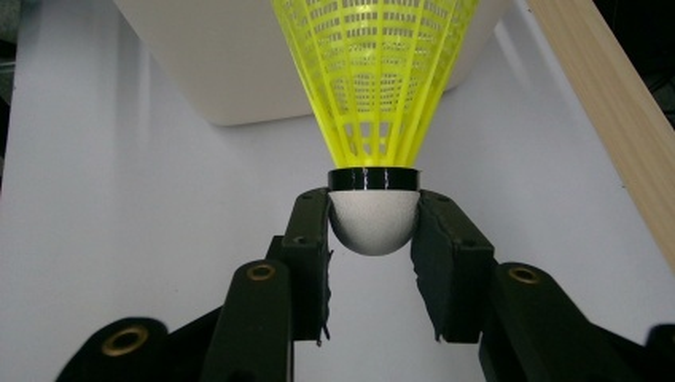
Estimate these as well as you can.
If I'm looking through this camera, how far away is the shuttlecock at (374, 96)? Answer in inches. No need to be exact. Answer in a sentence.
The shuttlecock at (374, 96) sits 3 inches from the camera.
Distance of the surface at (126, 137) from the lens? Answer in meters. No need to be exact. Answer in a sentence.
The surface at (126, 137) is at a depth of 0.30 meters.
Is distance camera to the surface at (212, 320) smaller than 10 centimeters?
Yes.
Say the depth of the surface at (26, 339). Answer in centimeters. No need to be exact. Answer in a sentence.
From the lens, the surface at (26, 339) is about 24 centimeters away.
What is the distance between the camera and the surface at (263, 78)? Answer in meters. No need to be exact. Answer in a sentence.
The surface at (263, 78) lies at roughly 0.24 meters from the camera.
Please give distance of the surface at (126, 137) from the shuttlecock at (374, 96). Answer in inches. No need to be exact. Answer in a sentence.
The 3D distance between the surface at (126, 137) and the shuttlecock at (374, 96) comes to 11 inches.
